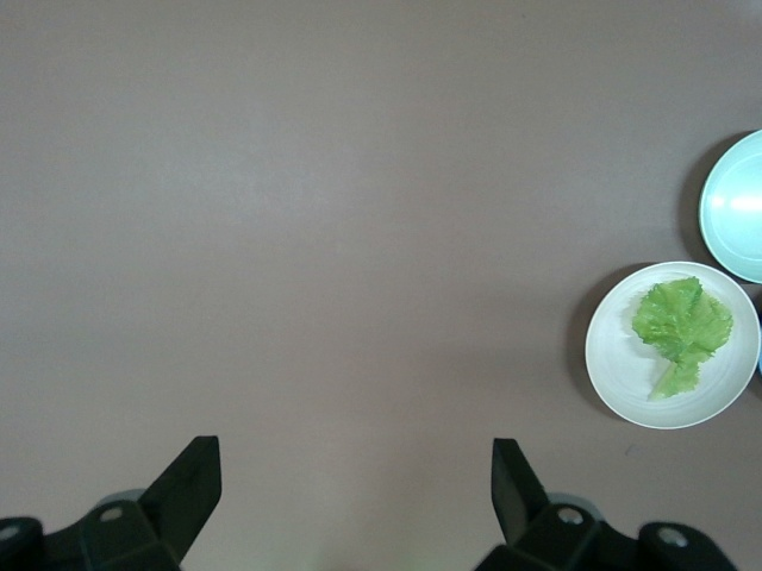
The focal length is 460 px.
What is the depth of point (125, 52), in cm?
59.7
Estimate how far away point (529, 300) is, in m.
0.625
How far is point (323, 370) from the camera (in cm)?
64.7
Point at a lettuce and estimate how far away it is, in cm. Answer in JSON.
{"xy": [679, 320], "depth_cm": 60.2}
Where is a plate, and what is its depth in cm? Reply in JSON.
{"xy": [625, 368], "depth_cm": 62.6}
